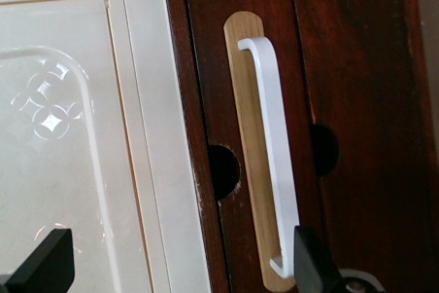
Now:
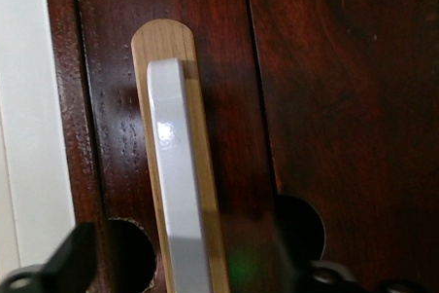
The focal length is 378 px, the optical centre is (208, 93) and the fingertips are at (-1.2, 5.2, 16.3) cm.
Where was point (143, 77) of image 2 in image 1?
[233, 50]
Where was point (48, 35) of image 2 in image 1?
[167, 20]
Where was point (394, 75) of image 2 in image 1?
[376, 50]
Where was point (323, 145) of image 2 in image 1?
[338, 93]
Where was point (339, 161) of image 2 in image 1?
[347, 102]
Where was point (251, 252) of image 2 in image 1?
[298, 161]
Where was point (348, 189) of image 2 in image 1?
[352, 120]
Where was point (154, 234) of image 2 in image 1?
[240, 153]
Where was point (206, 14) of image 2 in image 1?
[268, 8]
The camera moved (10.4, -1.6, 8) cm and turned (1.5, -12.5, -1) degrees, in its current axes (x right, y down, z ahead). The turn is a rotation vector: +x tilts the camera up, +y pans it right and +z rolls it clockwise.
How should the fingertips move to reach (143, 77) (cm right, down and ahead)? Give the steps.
Match in image 1: (233, 50)
Lens distortion: small
Without the rotation = (233, 50) rotated by (-1.5, 12.5, 1) degrees = (319, 60)
Disparity in x = 319 − 143 = 176 px
Pixels from centre = 319 − 208 = 111 px
Depth = (focal length × move right − pixels from centre × move ahead) ÷ disparity = (378 × 10.4 − 111 × 8) ÷ 176 = (3931.2 − 888) ÷ 176 = 3043.2 ÷ 176 = 17.3 cm
Right of the camera = (x − centre x) × depth ÷ focal length = (143 − 208) × 17.3 ÷ 378 = -3.0 cm
Down from the camera = (y − centre y) × depth ÷ focal length = (77 − 93) × 17.3 ÷ 378 = -0.7 cm
Offset = (right, down, depth) − fingertips = (-3.0, -0.7, 17.3) − (-1.2, 5.2, 16.3) = (-1.8, -5.9, 1.0) cm
If I closed now, would that point be between the fingertips? no
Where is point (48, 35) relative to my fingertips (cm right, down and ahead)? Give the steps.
Match in image 1: (167, 20)
Lens distortion: small
Without the rotation = (167, 20) rotated by (-1.5, 12.5, 1) degrees = (251, 30)
Disparity in x = 251 − 48 = 203 px
Pixels from centre = 251 − 208 = 43 px
Depth = (focal length × move right − pixels from centre × move ahead) ÷ disparity = (378 × 10.4 − 43 × 8) ÷ 203 = (3931.2 − 344) ÷ 203 = 3587.2 ÷ 203 = 17.7 cm
Right of the camera = (x − centre x) × depth ÷ focal length = (48 − 208) × 17.7 ÷ 378 = -7.5 cm
Down from the camera = (y − centre y) × depth ÷ focal length = (35 − 93) × 17.7 ÷ 378 = -2.7 cm
Offset = (right, down, depth) − fingertips = (-7.5, -2.7, 17.7) − (-1.2, 5.2, 16.3) = (-6.3, -7.9, 1.4) cm
If I closed now, would that point be between the fingertips? no
